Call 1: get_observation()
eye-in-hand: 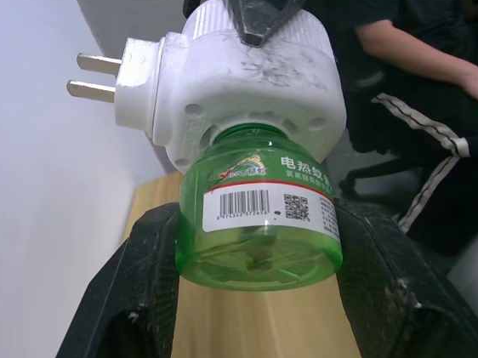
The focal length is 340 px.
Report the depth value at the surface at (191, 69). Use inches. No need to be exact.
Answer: 3
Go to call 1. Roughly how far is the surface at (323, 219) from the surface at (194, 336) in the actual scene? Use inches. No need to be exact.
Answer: 11
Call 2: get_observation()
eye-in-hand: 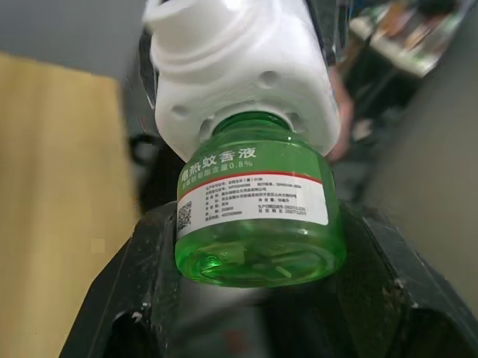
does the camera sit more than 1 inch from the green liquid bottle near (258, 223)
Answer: yes
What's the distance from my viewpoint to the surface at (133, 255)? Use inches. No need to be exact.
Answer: 3
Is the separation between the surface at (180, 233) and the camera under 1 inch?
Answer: no
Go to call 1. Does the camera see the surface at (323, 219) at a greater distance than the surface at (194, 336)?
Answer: no
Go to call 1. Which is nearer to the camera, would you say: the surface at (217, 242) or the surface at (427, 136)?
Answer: surface at (217, 242)
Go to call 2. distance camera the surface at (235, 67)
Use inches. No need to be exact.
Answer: 3
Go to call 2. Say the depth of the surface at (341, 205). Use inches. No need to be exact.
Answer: 3
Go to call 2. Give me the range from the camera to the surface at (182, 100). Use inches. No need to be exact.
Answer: 3
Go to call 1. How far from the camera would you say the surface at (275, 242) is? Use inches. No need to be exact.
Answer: 3
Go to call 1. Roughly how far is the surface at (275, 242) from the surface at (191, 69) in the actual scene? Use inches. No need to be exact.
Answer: 2
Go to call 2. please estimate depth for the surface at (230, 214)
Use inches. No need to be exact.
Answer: 3
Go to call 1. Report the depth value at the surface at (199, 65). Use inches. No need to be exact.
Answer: 3
